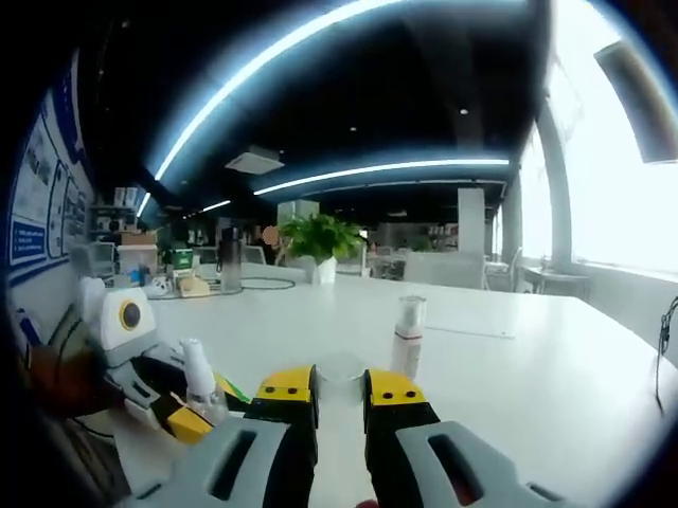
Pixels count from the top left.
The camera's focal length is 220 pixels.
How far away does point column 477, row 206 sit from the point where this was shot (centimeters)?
Approximately 478.9 centimeters.
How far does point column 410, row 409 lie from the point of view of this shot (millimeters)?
Approximately 64 millimeters.
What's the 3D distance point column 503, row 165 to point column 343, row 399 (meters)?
Approximately 4.966 meters.
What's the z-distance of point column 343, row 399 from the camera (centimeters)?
Approximately 9.3 centimeters.
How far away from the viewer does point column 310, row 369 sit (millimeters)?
Approximately 95 millimeters.
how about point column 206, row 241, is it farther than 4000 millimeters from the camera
Yes.
